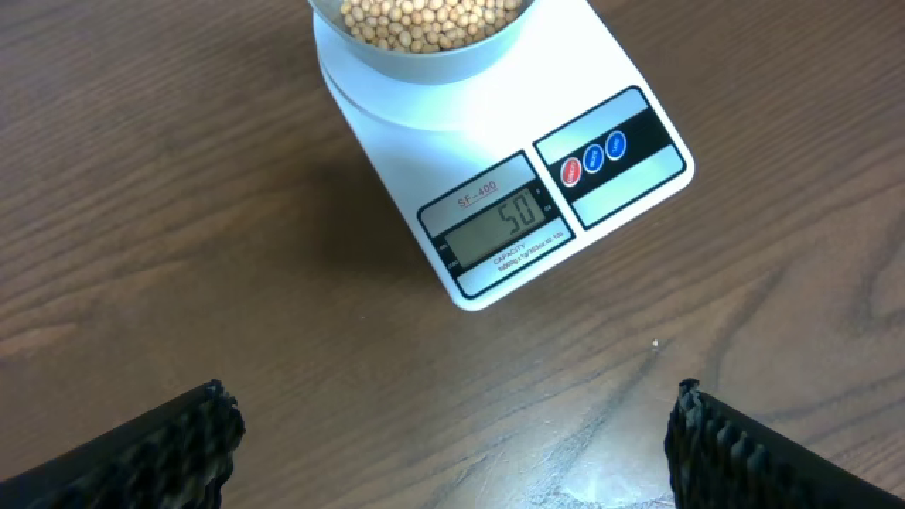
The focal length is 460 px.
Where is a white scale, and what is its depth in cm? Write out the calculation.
Position in the image: (526, 154)
Edges: (379, 174), (612, 36)
Size in pixels = √((612 - 379)² + (174 - 36)²) = 271 px
Physical size ≈ 15.0 cm
Depth = focal length × physical size / size in pixels = 460 × 15.0 / 271 = 25.5 cm
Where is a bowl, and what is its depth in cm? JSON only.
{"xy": [450, 65], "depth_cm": 20.5}
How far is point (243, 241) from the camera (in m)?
0.27
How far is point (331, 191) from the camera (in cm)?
27.0
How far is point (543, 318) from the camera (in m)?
0.25
